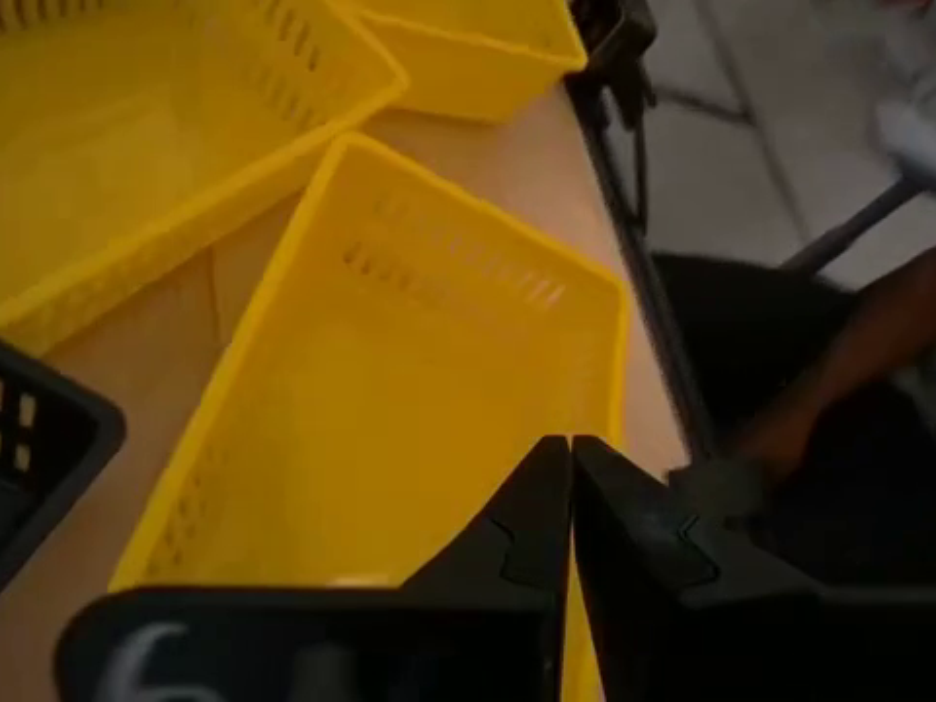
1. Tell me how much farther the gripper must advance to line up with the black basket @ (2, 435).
Roughly 41 mm
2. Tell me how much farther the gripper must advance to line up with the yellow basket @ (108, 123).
Roughly 142 mm
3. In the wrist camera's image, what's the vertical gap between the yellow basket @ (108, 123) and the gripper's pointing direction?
Up by 58 mm
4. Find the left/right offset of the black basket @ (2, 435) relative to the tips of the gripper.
Left by 137 mm
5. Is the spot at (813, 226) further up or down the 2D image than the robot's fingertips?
Up
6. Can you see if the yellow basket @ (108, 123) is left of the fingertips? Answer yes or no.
Yes
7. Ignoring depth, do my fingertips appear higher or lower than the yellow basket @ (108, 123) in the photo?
Lower
